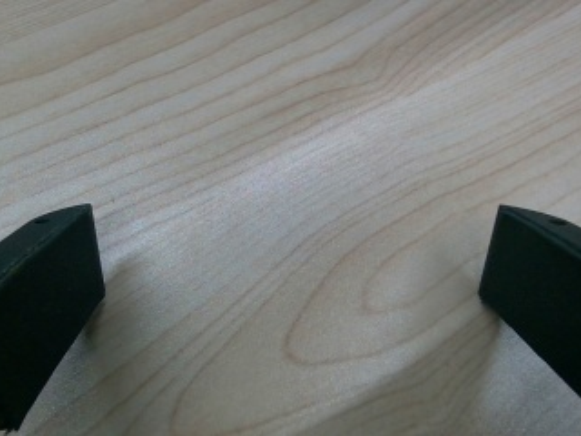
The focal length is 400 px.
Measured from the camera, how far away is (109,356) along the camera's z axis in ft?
0.309

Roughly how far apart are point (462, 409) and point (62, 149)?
13.1 cm

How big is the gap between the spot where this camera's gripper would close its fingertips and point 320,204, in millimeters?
14

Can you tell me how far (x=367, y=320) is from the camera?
0.104m

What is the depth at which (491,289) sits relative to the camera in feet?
0.314

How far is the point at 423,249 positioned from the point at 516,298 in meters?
0.032

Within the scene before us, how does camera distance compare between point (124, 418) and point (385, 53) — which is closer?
point (124, 418)

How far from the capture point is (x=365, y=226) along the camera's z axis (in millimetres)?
115

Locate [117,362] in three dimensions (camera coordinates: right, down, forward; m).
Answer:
(-0.043, 0.036, 0.094)

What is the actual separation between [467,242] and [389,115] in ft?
0.154

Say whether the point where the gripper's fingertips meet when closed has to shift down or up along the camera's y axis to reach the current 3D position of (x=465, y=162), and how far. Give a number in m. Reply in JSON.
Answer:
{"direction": "up", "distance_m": 0.025}

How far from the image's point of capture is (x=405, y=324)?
0.344 feet

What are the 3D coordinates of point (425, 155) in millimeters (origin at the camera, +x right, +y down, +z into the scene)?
(42, -19, 126)

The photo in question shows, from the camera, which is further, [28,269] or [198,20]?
[198,20]

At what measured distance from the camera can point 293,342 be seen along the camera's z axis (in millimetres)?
100

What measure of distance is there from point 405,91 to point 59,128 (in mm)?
114

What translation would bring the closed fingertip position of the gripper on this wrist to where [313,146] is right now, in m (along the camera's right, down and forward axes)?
(0.006, -0.030, 0.010)

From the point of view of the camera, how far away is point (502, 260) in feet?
0.285

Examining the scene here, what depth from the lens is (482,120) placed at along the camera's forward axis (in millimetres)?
134

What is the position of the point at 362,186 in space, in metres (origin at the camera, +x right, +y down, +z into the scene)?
(0.021, -0.009, 0.120)

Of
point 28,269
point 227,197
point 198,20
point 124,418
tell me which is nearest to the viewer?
point 28,269

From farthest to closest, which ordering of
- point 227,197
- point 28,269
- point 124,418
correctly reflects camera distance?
point 227,197 → point 124,418 → point 28,269

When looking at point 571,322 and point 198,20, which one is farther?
point 198,20

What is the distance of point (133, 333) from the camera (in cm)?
9.7

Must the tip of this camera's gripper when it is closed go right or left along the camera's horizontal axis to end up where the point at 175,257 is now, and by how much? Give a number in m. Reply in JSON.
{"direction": "left", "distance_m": 0.032}

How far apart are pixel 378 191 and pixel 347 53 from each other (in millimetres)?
55
